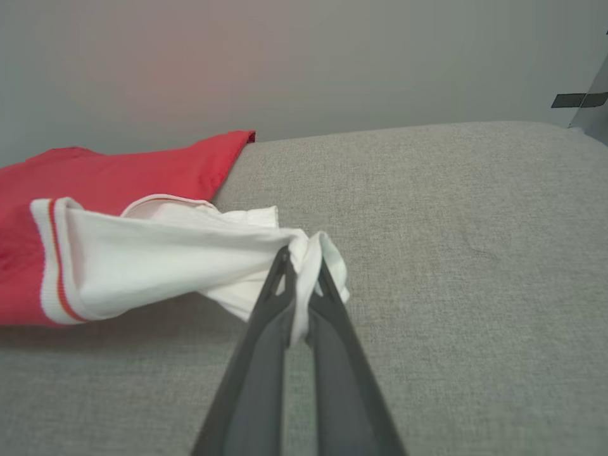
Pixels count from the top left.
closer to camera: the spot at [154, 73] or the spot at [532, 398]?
The spot at [532, 398].

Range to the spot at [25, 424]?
Approx. 145mm.

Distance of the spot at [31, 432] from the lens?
Approx. 143mm.

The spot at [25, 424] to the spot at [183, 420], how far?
Approx. 86mm.

